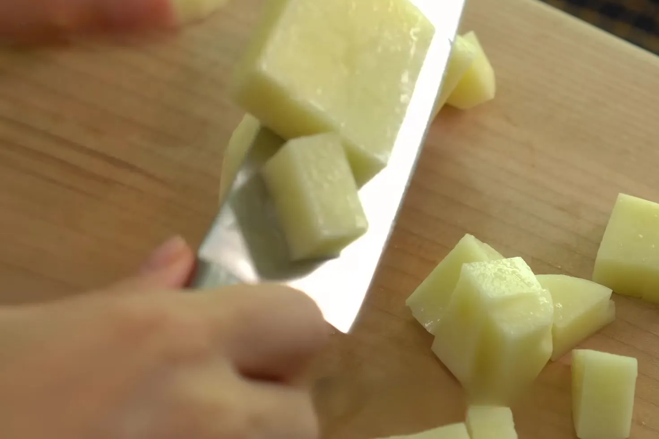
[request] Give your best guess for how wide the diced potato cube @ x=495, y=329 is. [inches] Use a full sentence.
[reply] The true width of the diced potato cube @ x=495, y=329 is 1.0 inches.
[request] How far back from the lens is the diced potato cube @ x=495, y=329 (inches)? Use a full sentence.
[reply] The diced potato cube @ x=495, y=329 is at a depth of 8.2 inches.
